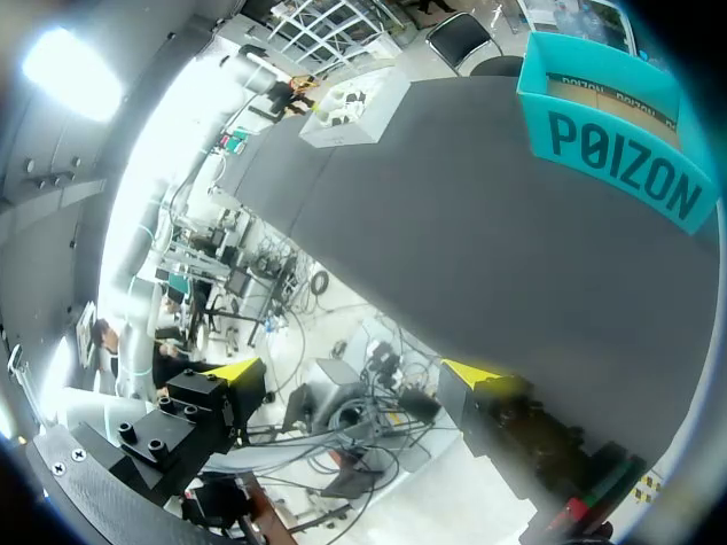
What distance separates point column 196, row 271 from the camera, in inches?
77.0 inches
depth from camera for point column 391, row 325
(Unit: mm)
1277 millimetres
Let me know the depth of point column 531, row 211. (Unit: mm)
340 millimetres
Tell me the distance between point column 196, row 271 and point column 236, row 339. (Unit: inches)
43.5 inches
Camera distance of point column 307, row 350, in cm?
176.9 centimetres
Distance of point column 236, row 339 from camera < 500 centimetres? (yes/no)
yes
